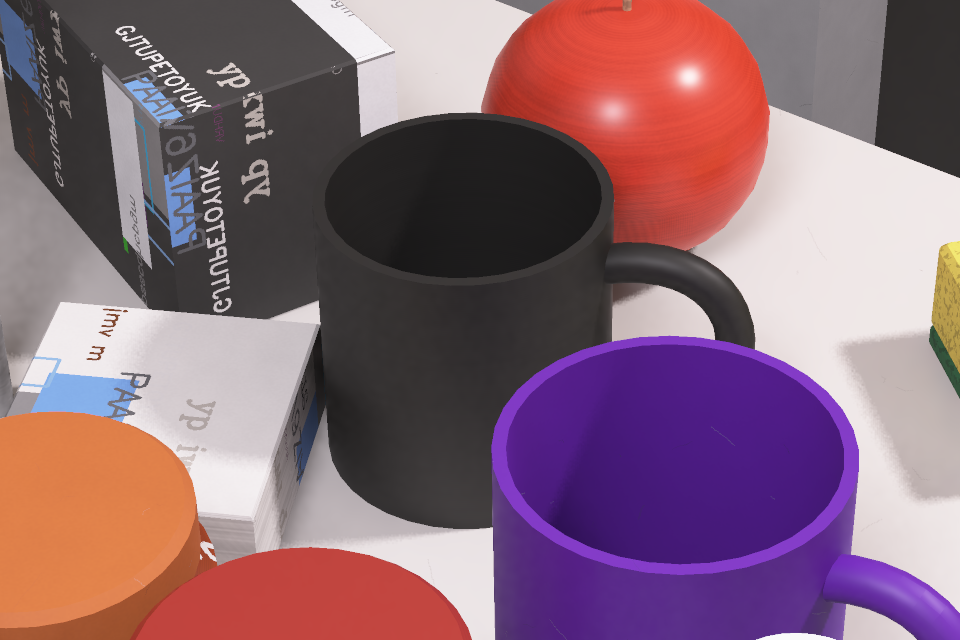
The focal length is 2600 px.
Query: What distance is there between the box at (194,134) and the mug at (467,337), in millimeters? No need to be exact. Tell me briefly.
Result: Straight line: 106 mm.
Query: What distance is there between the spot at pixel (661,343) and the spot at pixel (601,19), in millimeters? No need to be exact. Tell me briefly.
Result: Straight line: 169 mm.
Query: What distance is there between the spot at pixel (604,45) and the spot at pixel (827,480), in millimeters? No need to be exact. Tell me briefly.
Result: Straight line: 187 mm.
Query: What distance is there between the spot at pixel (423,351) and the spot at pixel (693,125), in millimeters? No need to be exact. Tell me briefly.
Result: Straight line: 118 mm.
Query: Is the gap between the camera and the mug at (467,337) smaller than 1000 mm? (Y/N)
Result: Y
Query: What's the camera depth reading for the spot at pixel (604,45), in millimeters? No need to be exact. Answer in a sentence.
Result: The camera is 697 mm from the spot at pixel (604,45).
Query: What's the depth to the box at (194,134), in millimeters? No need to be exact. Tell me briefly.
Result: Somewhere near 674 mm.
